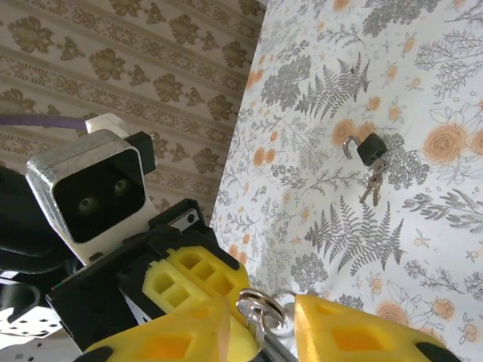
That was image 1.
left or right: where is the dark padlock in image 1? Right
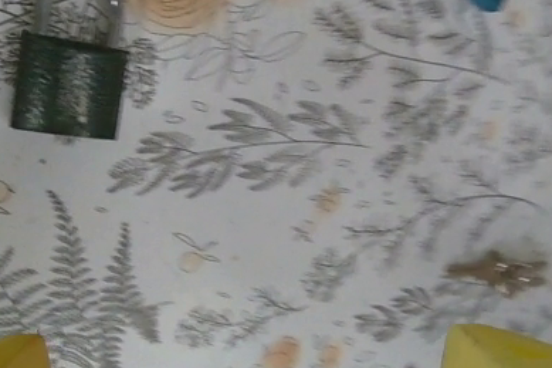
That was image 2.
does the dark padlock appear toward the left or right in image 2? Left
